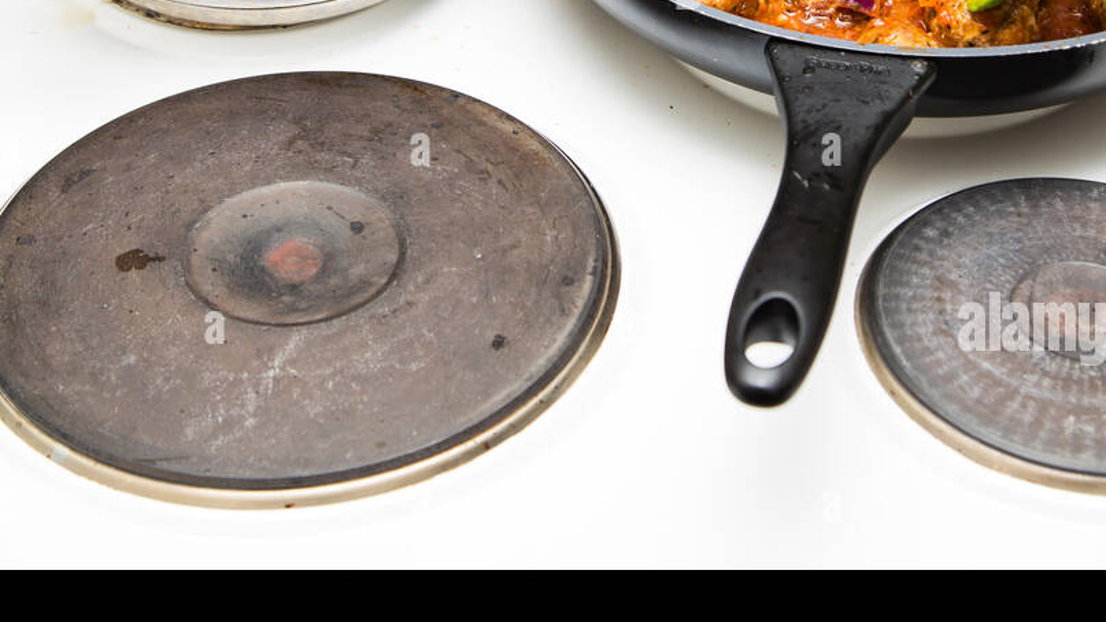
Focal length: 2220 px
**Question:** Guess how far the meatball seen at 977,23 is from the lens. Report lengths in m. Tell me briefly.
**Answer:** About 0.760 m from the camera.

